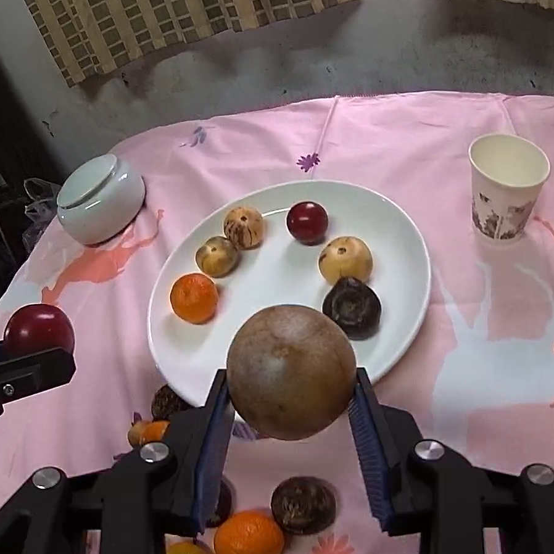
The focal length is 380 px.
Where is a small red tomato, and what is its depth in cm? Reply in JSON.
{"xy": [306, 221], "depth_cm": 36.0}
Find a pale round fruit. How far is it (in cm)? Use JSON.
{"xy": [242, 224], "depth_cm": 37.7}
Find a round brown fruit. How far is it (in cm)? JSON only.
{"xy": [290, 361], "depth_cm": 10.1}
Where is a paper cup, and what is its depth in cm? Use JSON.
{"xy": [509, 169], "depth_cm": 29.5}
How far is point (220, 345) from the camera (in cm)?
33.5
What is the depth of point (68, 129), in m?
1.220
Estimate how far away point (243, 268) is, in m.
0.387
